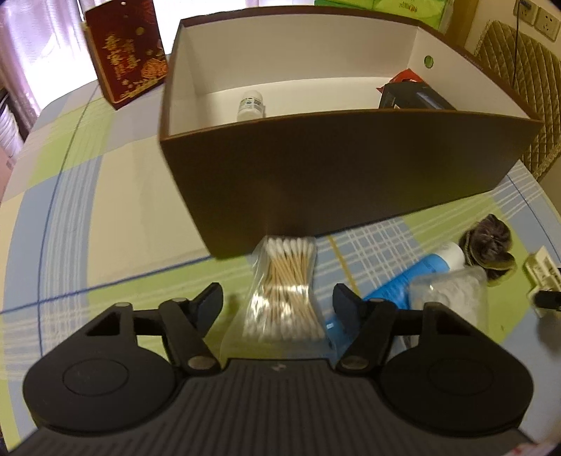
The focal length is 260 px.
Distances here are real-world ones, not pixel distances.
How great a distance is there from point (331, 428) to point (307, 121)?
0.354ft

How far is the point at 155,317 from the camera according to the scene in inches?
3.42

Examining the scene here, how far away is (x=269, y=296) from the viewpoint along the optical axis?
0.166 metres

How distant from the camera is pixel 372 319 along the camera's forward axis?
0.083 meters

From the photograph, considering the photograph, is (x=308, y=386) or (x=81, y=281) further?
(x=81, y=281)

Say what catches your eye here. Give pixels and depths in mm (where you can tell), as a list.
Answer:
- red gift box [128, 48]: 248 mm
- blue tube [412, 273]
- dark packet [414, 96]: 254 mm
- brown box [350, 168]: 142 mm
- small white bottle [250, 105]: 260 mm

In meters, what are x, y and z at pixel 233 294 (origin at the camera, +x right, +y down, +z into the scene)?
(-0.033, 0.052, 0.188)

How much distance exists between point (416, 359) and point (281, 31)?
34.7 centimetres

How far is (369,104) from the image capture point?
0.310 m

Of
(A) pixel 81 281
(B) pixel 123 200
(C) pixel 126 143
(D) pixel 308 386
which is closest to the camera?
(D) pixel 308 386

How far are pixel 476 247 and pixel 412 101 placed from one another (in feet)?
0.577

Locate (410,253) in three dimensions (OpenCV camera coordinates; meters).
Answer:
(0.114, 0.025, 0.206)

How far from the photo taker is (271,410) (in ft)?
0.146

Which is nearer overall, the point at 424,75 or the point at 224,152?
the point at 224,152

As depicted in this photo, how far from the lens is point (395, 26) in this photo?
0.269m

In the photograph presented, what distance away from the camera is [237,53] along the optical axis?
0.907ft

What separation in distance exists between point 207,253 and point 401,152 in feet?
0.523

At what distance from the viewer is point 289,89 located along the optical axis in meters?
0.320
